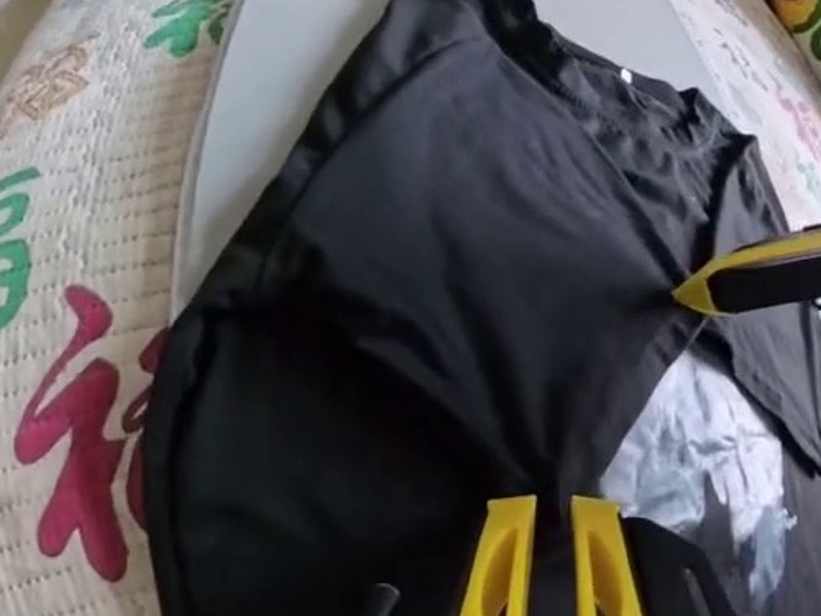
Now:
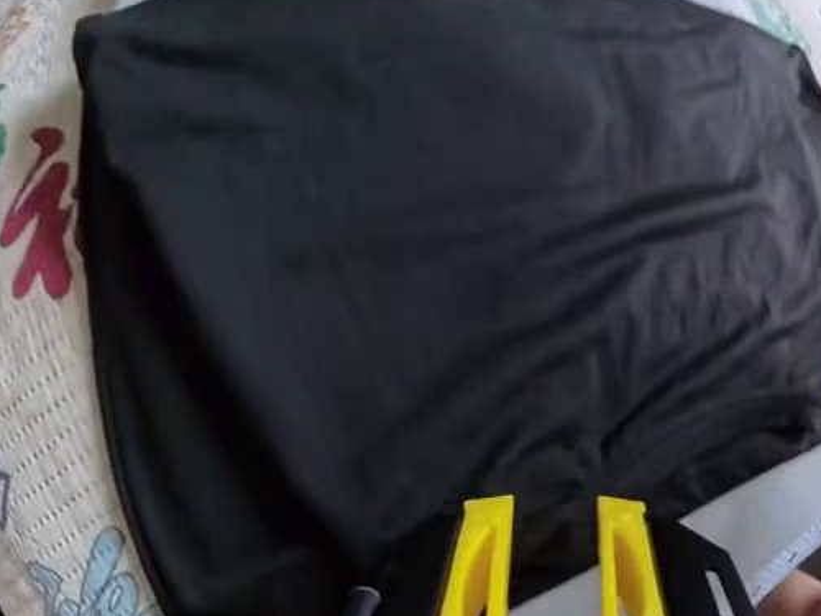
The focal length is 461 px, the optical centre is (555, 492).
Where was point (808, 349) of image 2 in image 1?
out of view
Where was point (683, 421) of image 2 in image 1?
out of view
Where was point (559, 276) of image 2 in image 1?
out of view
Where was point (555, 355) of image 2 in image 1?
out of view
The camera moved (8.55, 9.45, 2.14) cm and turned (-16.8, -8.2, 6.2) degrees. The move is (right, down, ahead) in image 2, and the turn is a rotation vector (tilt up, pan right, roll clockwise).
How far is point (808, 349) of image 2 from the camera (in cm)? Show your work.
Same point in image 1: out of view, so can't triangulate
Depth by eye: about 29.2 cm
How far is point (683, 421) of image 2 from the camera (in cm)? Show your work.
Same point in image 1: out of view, so can't triangulate
Depth by eye: about 24.8 cm
